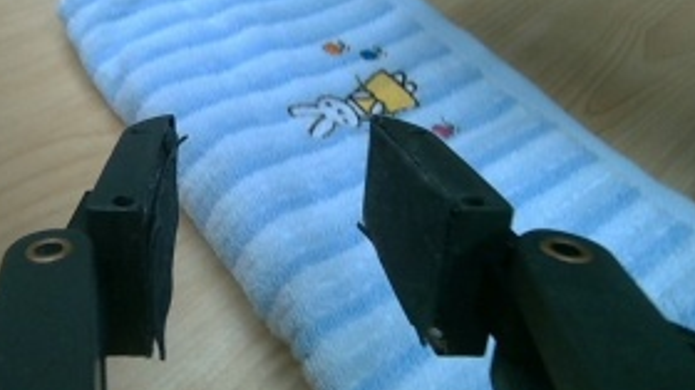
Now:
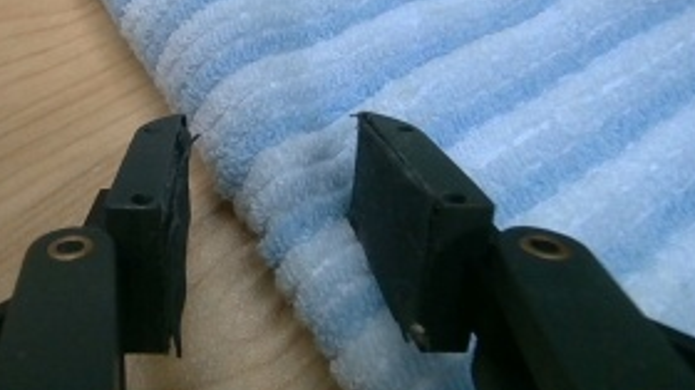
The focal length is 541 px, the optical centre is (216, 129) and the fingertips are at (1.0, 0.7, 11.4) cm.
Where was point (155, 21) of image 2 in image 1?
[202, 191]
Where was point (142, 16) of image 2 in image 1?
[193, 187]
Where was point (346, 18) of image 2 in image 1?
[336, 186]
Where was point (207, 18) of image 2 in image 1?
[239, 191]
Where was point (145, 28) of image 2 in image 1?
[196, 196]
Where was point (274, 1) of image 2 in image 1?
[284, 174]
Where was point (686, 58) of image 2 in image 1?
[569, 213]
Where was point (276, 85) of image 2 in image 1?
[289, 236]
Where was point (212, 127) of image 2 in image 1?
[249, 271]
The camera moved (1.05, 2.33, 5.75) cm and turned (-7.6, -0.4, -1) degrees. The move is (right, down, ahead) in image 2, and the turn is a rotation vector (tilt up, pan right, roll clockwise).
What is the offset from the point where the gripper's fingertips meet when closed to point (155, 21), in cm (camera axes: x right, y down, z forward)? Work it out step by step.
Match in image 1: (202, 191)
Lens distortion: small
With the camera's turn undone = (202, 191) rotated by (7.6, 0.4, 1) degrees = (205, 119)
Disparity in y = 119 - 21 = 98 px
Pixels from centre = 119 - 129 = -10 px
Depth = (focal length × move down - pixels from centre × move ahead) / disparity = (541 × 2.33 - (-10) × 5.75) / 98 = (1260.53 - (-57.5)) / 98 = 1318.03 / 98 = 13.4 cm
Right of the camera = (x - centre x) × depth / focal length = (155 - 216) × 13.4 / 541 = -1.5 cm
Down from the camera = (y - centre y) × depth / focal length = (21 - 129) × 13.4 / 541 = -2.7 cm
From the fingertips = (right, down, depth) - fingertips = (-1.5, -2.7, 13.4) - (1.0, 0.7, 11.4) = (-2.5, -3.4, 2.0) cm
Between the fingers? no
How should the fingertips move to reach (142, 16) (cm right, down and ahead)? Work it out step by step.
Match in image 1: (193, 187)
Lens distortion: small
With the camera's turn undone = (193, 187) rotated by (7.6, 0.4, 1) degrees = (197, 115)
Disparity in y = 115 - 16 = 99 px
Pixels from centre = 115 - 129 = -14 px
Depth = (focal length × move down - pixels from centre × move ahead) / disparity = (541 × 2.33 - (-14) × 5.75) / 99 = (1260.53 - (-80.5)) / 99 = 1341.03 / 99 = 13.5 cm
Right of the camera = (x - centre x) × depth / focal length = (142 - 216) × 13.5 / 541 = -1.8 cm
Down from the camera = (y - centre y) × depth / focal length = (16 - 129) × 13.5 / 541 = -2.8 cm
From the fingertips = (right, down, depth) - fingertips = (-1.8, -2.8, 13.5) - (1.0, 0.7, 11.4) = (-2.8, -3.5, 2.1) cm
Between the fingers? no
